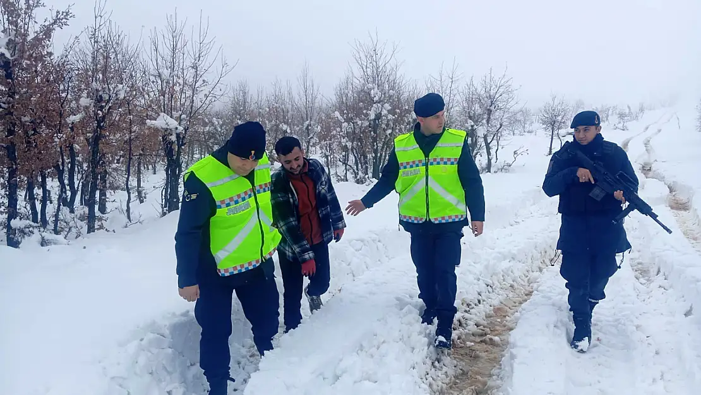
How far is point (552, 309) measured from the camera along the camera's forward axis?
13.8 ft

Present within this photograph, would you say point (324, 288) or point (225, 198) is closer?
point (225, 198)

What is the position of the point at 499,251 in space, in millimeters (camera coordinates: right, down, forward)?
(2279, 823, 6156)

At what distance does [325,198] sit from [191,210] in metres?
1.33

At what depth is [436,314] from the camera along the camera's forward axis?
378cm

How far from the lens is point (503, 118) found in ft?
89.9

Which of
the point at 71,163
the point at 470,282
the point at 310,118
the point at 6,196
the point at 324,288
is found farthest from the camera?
the point at 310,118

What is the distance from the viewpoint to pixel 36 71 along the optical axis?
873cm

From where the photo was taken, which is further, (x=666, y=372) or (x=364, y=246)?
(x=364, y=246)

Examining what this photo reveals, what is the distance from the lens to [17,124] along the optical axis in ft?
28.1

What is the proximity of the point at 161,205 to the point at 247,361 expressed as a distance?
11680mm

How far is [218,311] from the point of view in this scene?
9.93ft

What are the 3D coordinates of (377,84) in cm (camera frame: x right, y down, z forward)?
(120, -496, 1761)

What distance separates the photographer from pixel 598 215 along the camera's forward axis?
3.59 meters

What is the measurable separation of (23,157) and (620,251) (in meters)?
11.2

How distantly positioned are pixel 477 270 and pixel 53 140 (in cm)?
1047

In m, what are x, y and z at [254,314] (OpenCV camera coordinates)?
(-0.78, 0.94, 3.25)

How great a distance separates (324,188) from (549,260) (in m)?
4.34

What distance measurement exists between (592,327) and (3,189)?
13.0 metres

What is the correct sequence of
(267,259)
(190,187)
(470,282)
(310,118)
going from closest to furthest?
(190,187) < (267,259) < (470,282) < (310,118)

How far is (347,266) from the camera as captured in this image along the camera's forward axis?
18.7 feet

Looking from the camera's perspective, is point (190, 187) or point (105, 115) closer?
point (190, 187)

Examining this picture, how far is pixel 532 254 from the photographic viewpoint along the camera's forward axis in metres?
6.34
